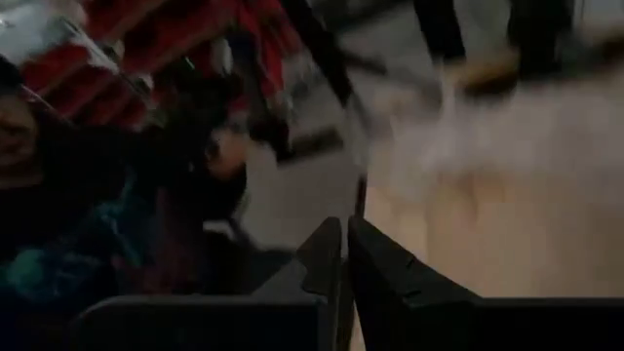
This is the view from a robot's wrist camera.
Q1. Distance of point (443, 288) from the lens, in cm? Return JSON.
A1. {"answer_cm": 6.1}

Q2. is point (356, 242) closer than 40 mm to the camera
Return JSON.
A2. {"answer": false}

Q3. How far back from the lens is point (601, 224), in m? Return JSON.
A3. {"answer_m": 0.361}

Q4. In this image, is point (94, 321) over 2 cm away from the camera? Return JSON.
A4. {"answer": true}

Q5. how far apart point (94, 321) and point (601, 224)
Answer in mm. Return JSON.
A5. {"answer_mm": 486}

